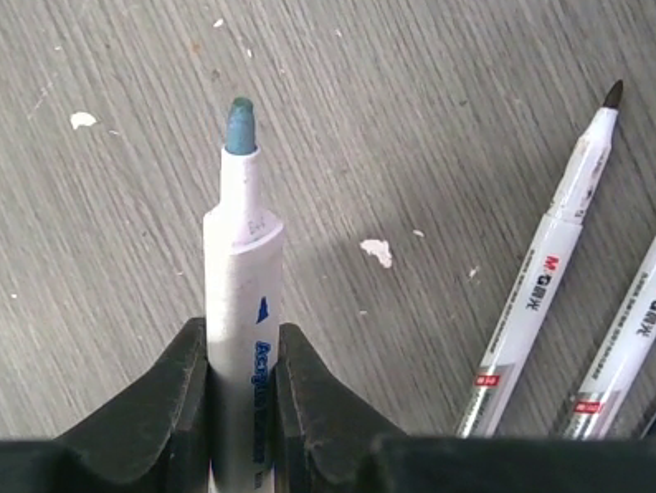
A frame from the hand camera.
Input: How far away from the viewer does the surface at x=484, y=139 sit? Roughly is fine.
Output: ~18 cm
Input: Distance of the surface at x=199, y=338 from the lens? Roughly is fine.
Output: ~13 cm
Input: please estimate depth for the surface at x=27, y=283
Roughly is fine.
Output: ~23 cm
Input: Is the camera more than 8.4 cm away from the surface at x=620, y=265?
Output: yes
